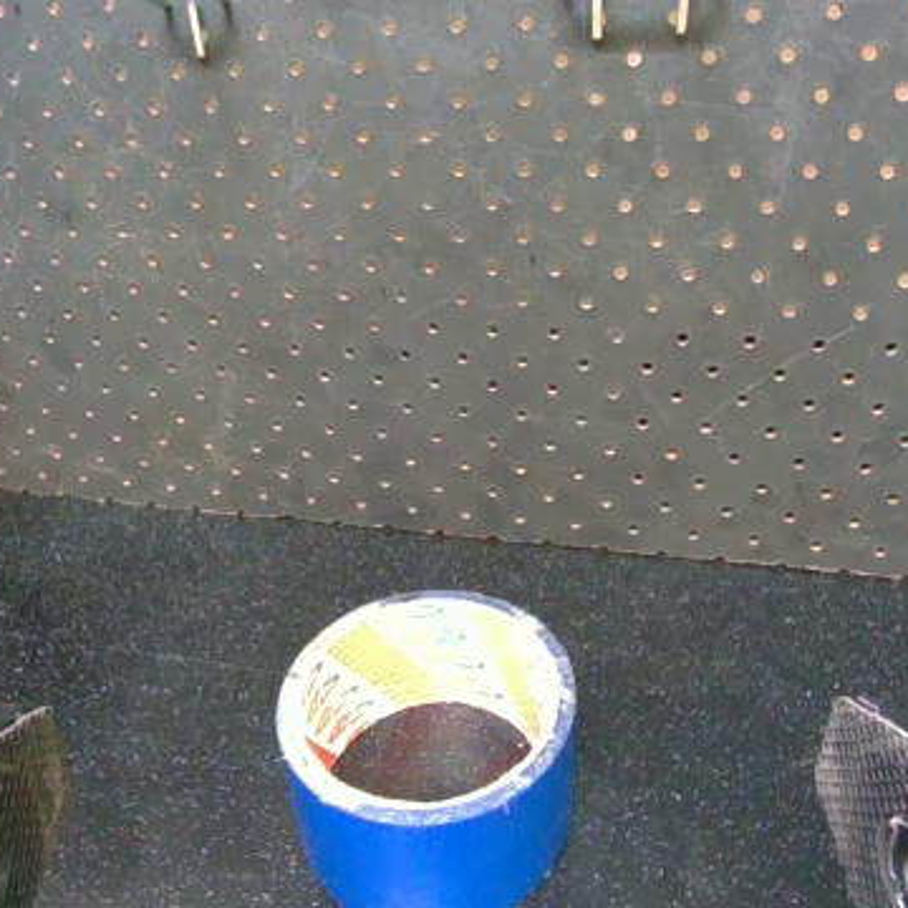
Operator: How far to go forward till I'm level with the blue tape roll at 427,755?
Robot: Roughly 0.131 meters
